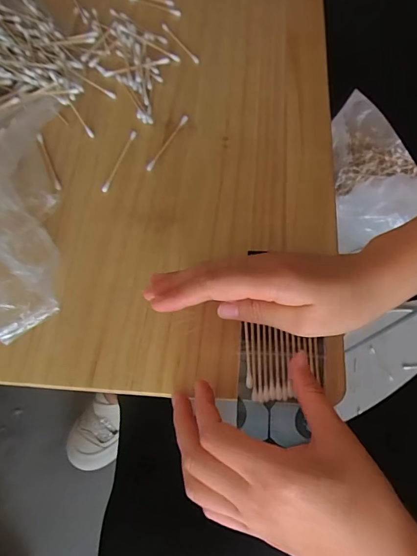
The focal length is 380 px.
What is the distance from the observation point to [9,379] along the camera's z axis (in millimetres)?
292

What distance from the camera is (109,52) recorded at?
41.9 cm

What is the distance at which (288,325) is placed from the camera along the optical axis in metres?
0.248

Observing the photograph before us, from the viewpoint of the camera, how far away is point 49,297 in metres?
0.281

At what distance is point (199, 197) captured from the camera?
1.133 feet

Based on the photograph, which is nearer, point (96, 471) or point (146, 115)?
point (146, 115)

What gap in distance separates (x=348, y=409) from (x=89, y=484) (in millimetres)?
522

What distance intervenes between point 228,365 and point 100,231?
16.0 centimetres

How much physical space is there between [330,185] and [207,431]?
23.6 cm

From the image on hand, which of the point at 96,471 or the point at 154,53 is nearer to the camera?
the point at 154,53

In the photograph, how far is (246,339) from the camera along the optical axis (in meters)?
0.290

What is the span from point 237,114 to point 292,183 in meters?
0.096

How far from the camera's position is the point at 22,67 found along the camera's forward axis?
380 millimetres

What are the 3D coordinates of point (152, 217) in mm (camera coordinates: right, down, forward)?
(-49, -54, 340)

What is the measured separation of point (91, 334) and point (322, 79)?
34.3 cm

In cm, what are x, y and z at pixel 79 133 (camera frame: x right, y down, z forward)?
(-12.8, -14.3, 37.9)

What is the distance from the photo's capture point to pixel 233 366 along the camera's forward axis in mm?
288

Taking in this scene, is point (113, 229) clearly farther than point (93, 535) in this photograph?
No

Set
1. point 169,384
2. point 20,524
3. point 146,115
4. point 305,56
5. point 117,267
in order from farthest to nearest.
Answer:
point 20,524 > point 305,56 > point 146,115 > point 117,267 > point 169,384

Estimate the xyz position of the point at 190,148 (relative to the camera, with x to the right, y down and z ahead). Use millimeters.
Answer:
(-17, -123, 364)

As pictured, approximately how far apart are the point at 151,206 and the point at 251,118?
0.137 m

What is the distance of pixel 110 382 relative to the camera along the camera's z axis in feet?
0.945

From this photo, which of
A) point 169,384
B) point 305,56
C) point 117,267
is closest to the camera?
point 169,384
